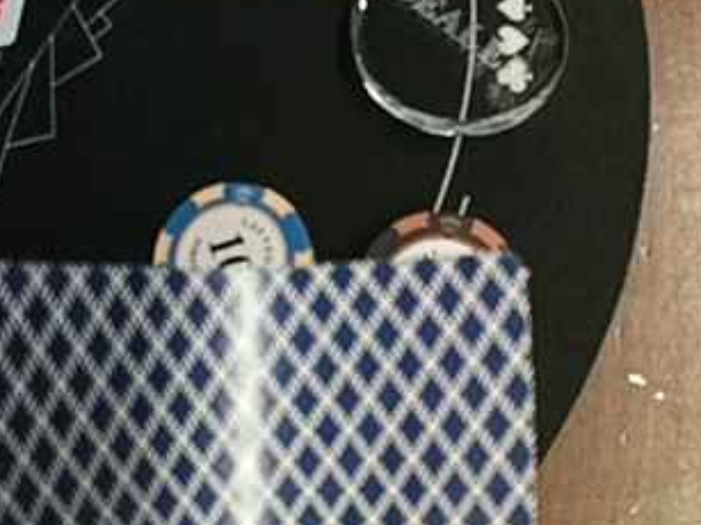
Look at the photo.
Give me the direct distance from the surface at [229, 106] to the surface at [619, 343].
12.2 cm
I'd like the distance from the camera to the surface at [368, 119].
20.3 cm
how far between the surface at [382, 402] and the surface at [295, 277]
1.3 cm
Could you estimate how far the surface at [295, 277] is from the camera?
6.5 cm
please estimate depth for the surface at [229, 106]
20.9 cm
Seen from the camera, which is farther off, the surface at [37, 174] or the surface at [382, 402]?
the surface at [37, 174]
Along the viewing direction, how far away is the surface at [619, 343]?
18.5 cm
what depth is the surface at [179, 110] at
21.0 cm
